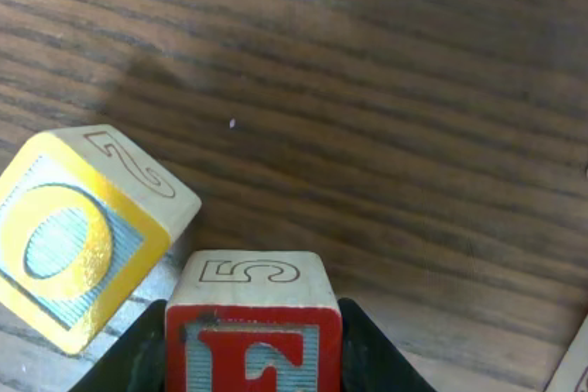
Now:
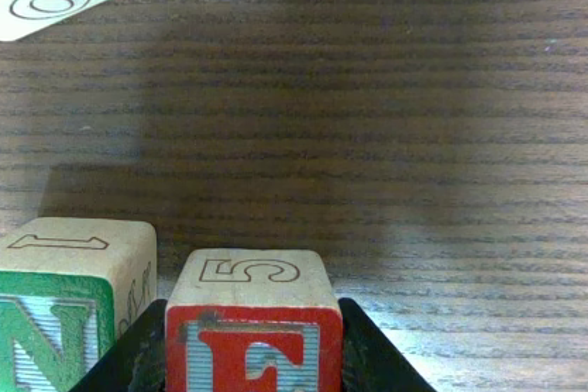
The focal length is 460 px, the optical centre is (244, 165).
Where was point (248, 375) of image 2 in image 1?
moved
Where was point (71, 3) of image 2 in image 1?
out of view
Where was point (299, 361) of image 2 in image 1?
moved
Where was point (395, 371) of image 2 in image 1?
on the gripper
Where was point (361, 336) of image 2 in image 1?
on the gripper
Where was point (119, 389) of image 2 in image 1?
on the gripper
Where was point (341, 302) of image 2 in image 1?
on the gripper
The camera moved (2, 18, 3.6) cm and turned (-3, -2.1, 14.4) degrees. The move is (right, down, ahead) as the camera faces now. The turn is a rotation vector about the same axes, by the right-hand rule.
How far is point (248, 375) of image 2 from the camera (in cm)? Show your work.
Match in image 1: it moved, so can't triangulate
Depth: about 7.4 cm
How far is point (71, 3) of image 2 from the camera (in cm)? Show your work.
Match in image 1: out of view, so can't triangulate
Depth: about 8.9 cm
